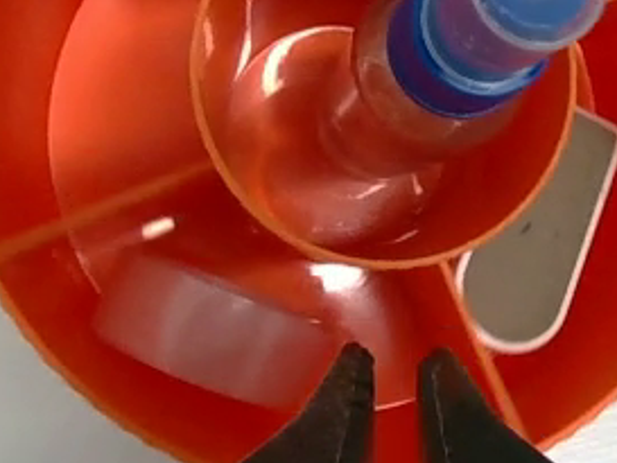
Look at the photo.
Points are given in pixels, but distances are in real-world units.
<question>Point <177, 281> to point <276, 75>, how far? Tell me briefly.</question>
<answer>Best guess: 0.046 meters.</answer>
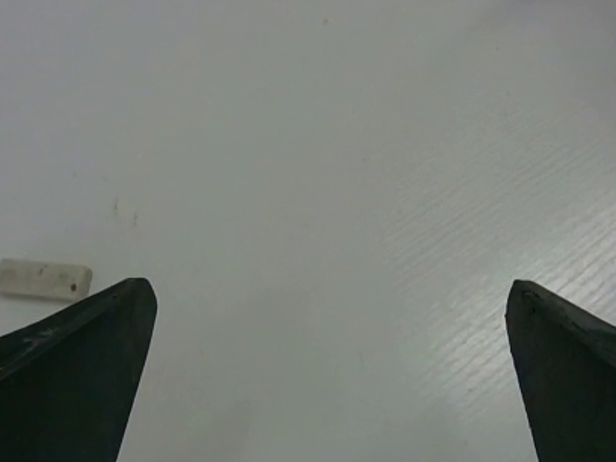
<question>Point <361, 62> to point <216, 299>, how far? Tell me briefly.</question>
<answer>Best guess: 0.174 meters.</answer>
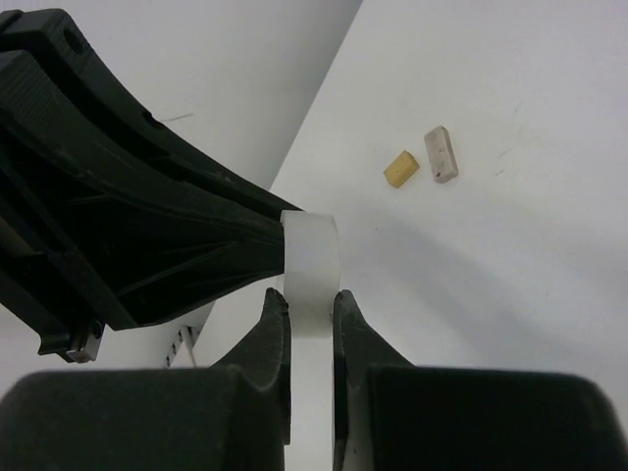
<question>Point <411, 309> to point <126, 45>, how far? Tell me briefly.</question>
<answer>Best guess: 0.510 meters.</answer>
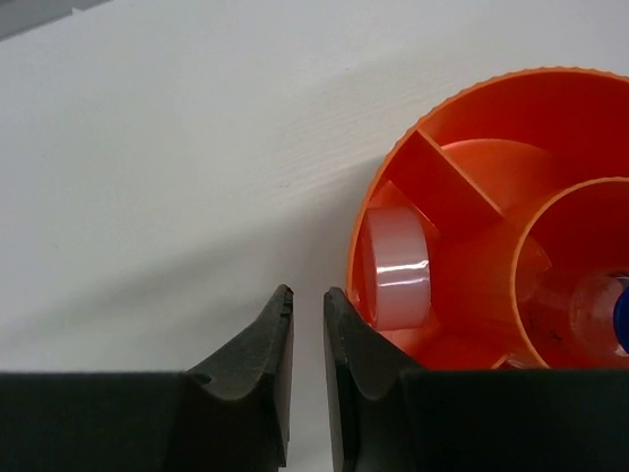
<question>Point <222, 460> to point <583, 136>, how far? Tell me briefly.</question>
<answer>Best guess: 0.188 meters.</answer>
